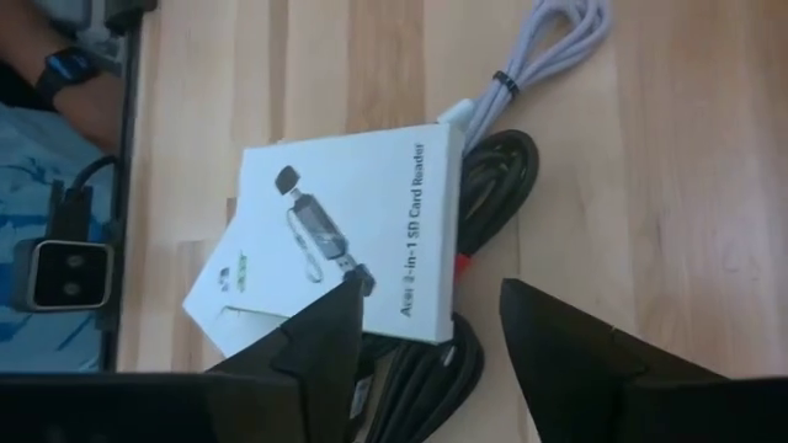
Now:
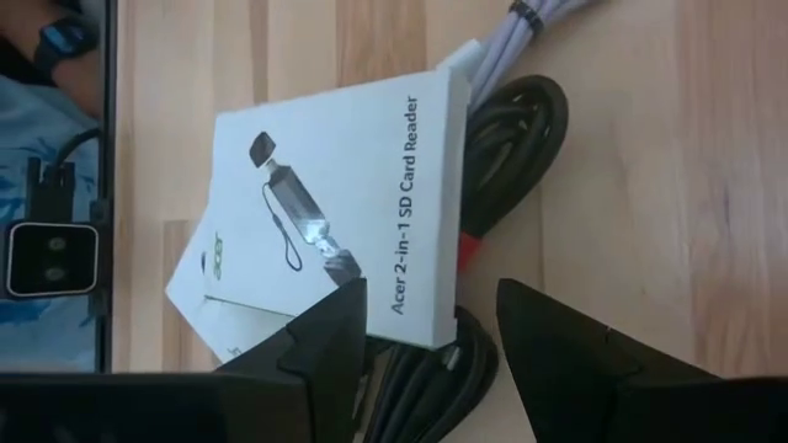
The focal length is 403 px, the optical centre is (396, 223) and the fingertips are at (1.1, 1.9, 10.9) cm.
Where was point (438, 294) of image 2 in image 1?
[440, 300]
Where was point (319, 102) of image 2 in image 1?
[339, 143]
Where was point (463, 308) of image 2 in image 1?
[457, 313]
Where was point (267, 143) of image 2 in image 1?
[292, 175]
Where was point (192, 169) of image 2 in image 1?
[209, 194]
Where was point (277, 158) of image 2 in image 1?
[301, 187]
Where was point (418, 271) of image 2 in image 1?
[423, 281]
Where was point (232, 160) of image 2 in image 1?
[257, 187]
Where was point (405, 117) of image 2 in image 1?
[414, 159]
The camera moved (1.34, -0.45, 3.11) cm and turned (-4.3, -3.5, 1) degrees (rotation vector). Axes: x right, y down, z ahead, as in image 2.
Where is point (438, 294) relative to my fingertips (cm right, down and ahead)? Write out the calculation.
Match in image 1: (440, 300)
Lens distortion: small
With the camera's turn undone = (440, 300) rotated by (4.3, 3.5, -1) degrees = (466, 269)
Parallax in x = 466 - 438 = 28 px
Pixels from centre = 466 - 396 = 70 px
Depth = (focal length * move right - pixels from centre * move ahead) / parallax = (403 * 1.34 - 70 * 3.11) / 28 = (540.02 - 217.7) / 28 = 322.32 / 28 = 11.5 cm
Right of the camera = (x - centre x) * depth / focal length = (438 - 396) * 11.5 / 403 = 1.2 cm
Down from the camera = (y - centre y) * depth / focal length = (294 - 223) * 11.5 / 403 = 2.0 cm
Offset = (right, down, depth) - fingertips = (1.2, 2.0, 11.5) - (1.1, 1.9, 10.9) = (0.1, 0.1, 0.6) cm
Between the fingers? yes
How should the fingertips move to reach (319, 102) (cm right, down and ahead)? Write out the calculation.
Match in image 1: (339, 143)
Lens distortion: small
With the camera's turn undone = (339, 143) rotated by (4.3, 3.5, -1) degrees = (361, 113)
Parallax in x = 361 - 319 = 42 px
Pixels from centre = 361 - 396 = -35 px
Depth = (focal length * move right - pixels from centre * move ahead) / parallax = (403 * 1.34 - (-35) * 3.11) / 42 = (540.02 - (-108.85)) / 42 = 648.87 / 42 = 15.4 cm
Right of the camera = (x - centre x) * depth / focal length = (319 - 396) * 15.4 / 403 = -2.9 cm
Down from the camera = (y - centre y) * depth / focal length = (102 - 223) * 15.4 / 403 = -4.6 cm
Offset = (right, down, depth) - fingertips = (-2.9, -4.6, 15.4) - (1.1, 1.9, 10.9) = (-4.0, -6.5, 4.5) cm
Between the fingers? no
